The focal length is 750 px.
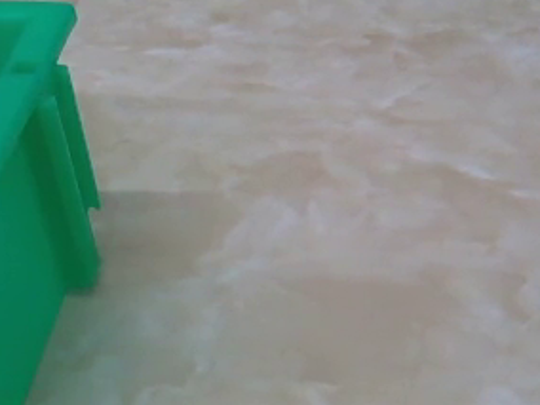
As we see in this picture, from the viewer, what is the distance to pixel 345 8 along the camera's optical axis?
0.38 metres

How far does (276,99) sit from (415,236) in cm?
9.8

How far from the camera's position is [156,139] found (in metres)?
0.30

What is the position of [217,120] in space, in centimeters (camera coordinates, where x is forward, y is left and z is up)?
(31.0, 2.1, 3.3)

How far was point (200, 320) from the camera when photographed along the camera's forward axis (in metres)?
0.23

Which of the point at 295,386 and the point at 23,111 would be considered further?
the point at 295,386

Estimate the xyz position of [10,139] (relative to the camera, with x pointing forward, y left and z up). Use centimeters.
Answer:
(17.2, 5.7, 1.4)

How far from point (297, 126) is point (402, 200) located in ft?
0.20

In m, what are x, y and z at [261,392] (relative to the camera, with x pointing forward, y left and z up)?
(0.208, 0.002, -0.054)

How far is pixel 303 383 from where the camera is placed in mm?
210

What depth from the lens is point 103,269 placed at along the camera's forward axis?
0.25 meters

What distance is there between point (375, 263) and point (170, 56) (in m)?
0.16

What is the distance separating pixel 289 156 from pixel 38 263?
0.377ft

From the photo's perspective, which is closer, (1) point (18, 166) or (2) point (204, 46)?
(1) point (18, 166)

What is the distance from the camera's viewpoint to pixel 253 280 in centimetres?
24.2

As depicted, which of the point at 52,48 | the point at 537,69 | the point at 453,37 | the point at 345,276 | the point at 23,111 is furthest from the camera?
the point at 453,37

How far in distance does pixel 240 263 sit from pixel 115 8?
19.3cm

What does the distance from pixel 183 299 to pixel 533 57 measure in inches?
8.18

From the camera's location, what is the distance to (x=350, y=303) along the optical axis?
0.761 ft

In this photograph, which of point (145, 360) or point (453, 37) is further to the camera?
point (453, 37)

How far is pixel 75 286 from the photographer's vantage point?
0.776ft

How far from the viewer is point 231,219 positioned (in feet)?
0.87

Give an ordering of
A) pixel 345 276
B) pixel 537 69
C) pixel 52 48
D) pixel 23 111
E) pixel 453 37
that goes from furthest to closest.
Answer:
pixel 453 37
pixel 537 69
pixel 345 276
pixel 52 48
pixel 23 111
